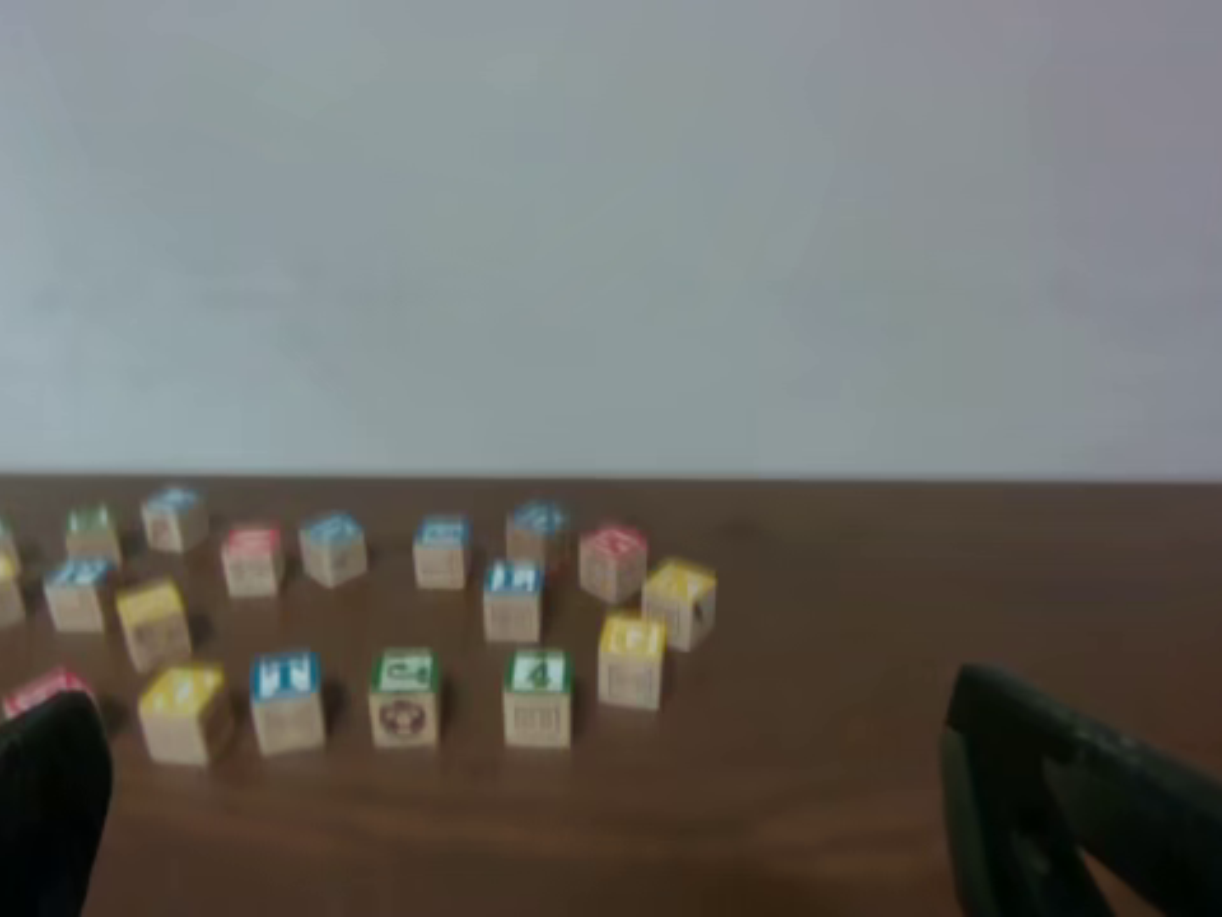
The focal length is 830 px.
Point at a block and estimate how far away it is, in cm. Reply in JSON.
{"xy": [540, 666], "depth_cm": 38.2}
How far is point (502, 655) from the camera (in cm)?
44.0
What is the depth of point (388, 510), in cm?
59.8
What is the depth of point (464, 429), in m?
0.631
